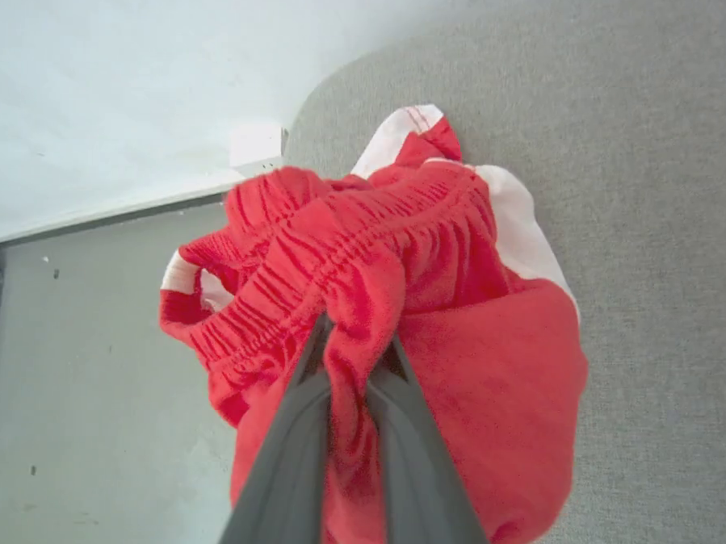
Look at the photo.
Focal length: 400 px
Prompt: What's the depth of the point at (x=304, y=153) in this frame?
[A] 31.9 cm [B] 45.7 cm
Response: [A] 31.9 cm

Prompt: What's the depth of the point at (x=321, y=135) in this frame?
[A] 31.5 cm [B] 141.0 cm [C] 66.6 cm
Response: [A] 31.5 cm

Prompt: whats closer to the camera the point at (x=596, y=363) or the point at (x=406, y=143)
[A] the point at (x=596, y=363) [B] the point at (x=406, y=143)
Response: [A] the point at (x=596, y=363)

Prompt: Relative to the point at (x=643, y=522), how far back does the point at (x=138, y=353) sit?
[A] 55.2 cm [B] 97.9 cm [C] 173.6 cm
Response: [A] 55.2 cm

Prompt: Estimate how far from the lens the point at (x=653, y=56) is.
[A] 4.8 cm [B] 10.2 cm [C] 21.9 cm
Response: [C] 21.9 cm

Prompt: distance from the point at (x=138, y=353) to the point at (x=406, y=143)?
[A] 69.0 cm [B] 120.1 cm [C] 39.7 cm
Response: [A] 69.0 cm

